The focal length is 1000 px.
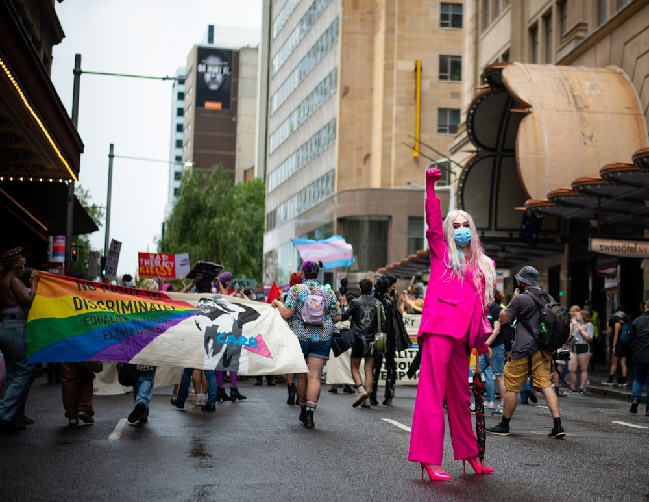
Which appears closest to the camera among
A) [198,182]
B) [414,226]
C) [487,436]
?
[487,436]

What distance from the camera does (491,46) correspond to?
39.6 meters

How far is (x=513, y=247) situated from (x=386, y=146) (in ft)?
93.3

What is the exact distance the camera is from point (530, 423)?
41.1 feet

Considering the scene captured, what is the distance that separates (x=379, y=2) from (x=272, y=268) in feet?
78.3

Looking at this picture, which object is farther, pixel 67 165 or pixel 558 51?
pixel 558 51

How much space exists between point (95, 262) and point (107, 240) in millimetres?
12360

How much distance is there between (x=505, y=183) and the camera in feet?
110

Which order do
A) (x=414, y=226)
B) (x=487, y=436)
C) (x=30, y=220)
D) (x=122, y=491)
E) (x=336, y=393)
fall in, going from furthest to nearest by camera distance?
(x=414, y=226)
(x=30, y=220)
(x=336, y=393)
(x=487, y=436)
(x=122, y=491)

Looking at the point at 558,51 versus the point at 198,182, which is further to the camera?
the point at 198,182

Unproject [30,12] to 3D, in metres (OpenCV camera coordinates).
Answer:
(-7.83, -6.34, 26.58)

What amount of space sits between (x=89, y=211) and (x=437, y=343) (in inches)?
2245

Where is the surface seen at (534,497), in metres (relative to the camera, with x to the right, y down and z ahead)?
(1.43, 1.67, 6.79)

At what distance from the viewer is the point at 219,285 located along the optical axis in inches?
557

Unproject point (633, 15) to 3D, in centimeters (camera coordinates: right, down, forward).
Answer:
(824, -629, 2667)

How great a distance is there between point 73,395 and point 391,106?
2036 inches

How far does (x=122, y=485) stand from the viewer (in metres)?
7.09

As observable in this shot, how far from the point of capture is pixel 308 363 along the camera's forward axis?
11984 millimetres

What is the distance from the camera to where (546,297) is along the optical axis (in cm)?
1083

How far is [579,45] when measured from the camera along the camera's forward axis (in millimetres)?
30172

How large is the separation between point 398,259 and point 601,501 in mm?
52166

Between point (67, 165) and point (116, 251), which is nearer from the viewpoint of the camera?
point (67, 165)

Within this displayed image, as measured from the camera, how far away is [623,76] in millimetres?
27094
